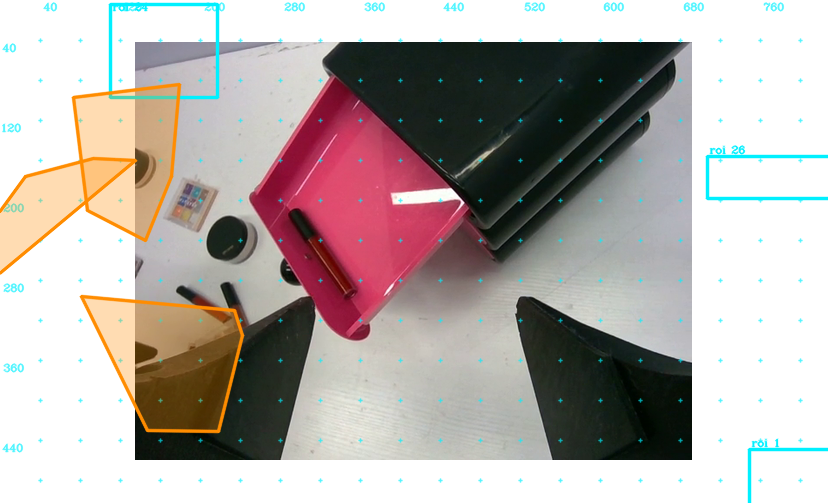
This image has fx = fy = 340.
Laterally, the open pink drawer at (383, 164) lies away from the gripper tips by 2.5 cm to the left.
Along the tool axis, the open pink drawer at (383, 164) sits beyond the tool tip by 16.8 cm.
